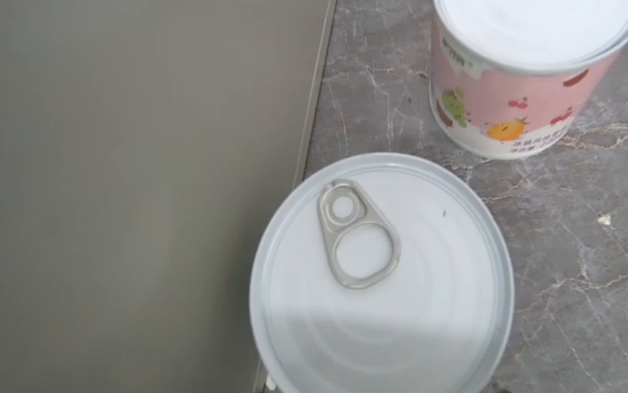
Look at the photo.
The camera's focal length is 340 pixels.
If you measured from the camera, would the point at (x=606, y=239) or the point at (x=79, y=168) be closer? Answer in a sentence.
The point at (x=79, y=168) is closer.

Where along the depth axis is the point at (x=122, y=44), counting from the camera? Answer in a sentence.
I'd estimate 86 mm.

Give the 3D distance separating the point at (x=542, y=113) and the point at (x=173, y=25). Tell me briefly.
125 mm

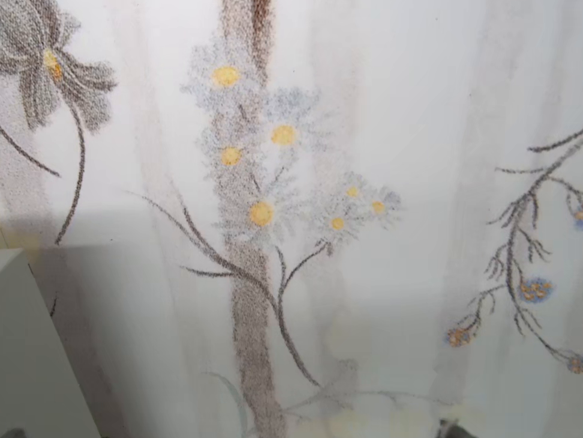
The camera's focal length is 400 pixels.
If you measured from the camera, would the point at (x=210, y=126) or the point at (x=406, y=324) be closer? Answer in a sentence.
The point at (x=210, y=126) is closer.

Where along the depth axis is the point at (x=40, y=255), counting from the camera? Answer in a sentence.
I'd estimate 334 mm.

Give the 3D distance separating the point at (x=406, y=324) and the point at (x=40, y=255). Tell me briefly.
322 mm

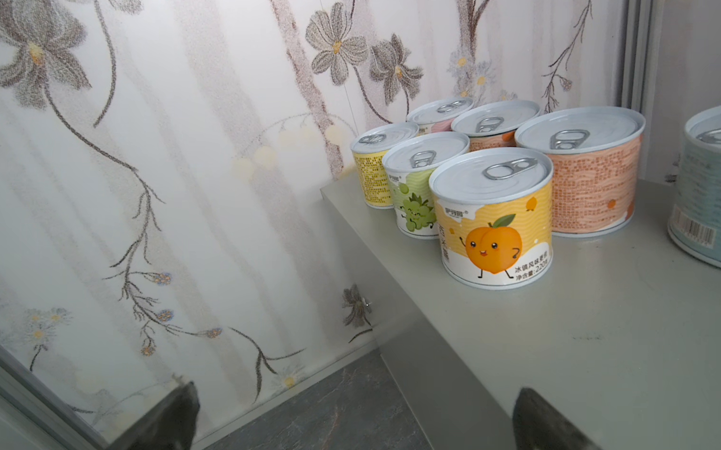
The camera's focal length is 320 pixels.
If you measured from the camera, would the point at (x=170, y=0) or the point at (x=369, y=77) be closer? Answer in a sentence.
The point at (x=170, y=0) is closer.

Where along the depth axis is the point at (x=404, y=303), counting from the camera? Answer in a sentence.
I'd estimate 251 mm.

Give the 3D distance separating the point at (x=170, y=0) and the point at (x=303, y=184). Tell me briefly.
285 mm

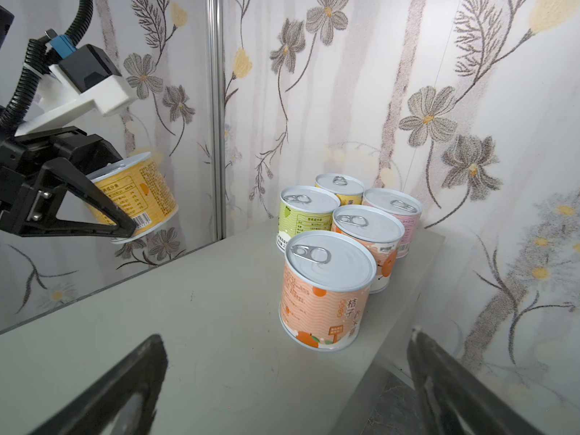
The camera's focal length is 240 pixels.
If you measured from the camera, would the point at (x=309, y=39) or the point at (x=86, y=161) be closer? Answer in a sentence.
The point at (x=86, y=161) is closer.

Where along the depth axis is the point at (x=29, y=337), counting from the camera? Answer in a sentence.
I'd estimate 183 mm.

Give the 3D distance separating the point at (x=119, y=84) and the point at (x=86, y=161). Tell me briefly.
100 mm

